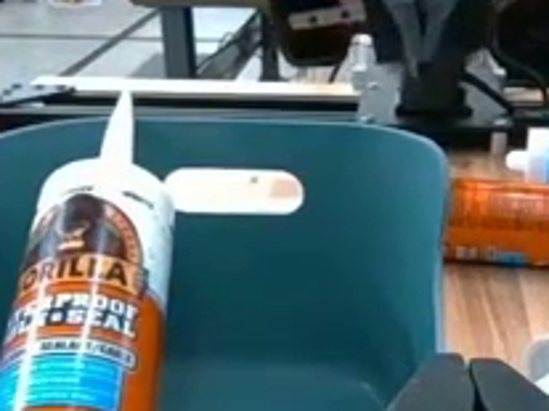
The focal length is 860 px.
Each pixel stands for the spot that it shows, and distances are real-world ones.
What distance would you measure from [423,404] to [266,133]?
0.302 metres

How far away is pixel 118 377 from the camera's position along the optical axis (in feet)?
0.881

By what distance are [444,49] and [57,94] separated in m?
0.466

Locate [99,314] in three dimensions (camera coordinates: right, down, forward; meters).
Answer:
(-0.054, 0.035, 0.282)

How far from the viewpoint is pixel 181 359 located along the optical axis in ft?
1.403

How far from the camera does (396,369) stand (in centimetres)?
39.3

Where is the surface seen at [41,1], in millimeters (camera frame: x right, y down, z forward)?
(-1325, -1181, 5320)

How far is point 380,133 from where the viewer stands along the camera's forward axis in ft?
1.205

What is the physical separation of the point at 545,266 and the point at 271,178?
216 millimetres

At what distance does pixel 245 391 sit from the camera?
412 mm

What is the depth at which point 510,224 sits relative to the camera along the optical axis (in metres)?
0.512

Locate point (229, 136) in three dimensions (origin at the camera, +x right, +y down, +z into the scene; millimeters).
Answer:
(-18, -30, 388)

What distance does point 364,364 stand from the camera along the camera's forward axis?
40.8 cm

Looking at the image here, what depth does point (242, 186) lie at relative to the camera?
40.2 cm

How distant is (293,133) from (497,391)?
11.59 inches

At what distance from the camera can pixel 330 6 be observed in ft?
1.789
